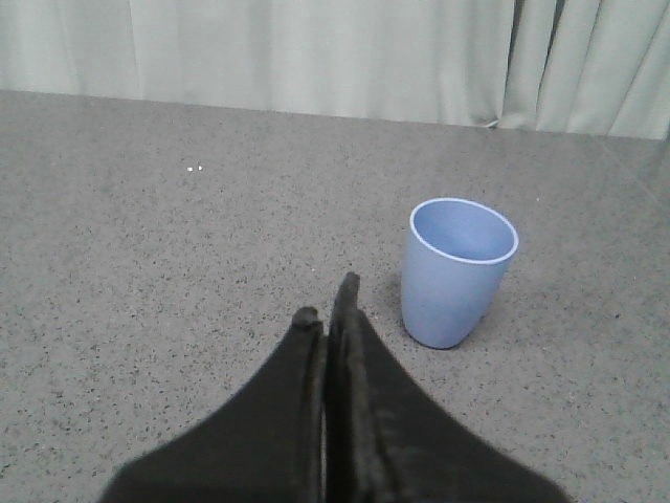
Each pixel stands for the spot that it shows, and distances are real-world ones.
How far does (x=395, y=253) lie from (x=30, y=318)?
1.055 ft

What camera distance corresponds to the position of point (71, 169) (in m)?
0.582

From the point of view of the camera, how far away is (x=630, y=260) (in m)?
0.541

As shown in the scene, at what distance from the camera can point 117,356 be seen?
1.262 feet

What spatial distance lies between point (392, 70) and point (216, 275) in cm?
41.3

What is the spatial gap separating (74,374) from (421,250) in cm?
26.2

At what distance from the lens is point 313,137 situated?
2.293 feet

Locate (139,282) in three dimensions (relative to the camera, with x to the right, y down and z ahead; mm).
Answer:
(-170, 47, 448)

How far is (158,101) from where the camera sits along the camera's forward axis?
73.6 cm

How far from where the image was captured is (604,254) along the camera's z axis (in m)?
0.545

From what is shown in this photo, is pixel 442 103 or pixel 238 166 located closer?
pixel 238 166

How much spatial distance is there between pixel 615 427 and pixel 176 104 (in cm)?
64.9

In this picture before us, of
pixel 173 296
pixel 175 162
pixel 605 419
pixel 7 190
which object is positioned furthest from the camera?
pixel 175 162

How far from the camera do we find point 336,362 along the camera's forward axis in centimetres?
10.5

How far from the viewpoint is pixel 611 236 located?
57.4cm

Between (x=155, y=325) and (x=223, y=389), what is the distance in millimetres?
84

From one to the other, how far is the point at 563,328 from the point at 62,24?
0.689 m

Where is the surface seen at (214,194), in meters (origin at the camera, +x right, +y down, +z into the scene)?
(-0.135, -0.037, 0.568)

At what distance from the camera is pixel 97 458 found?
323 mm

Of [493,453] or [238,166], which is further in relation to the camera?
[238,166]

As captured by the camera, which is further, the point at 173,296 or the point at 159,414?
the point at 173,296

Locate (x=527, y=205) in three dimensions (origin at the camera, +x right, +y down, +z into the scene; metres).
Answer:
(0.226, -0.026, 0.609)

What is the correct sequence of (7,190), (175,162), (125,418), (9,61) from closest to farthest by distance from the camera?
1. (125,418)
2. (7,190)
3. (175,162)
4. (9,61)
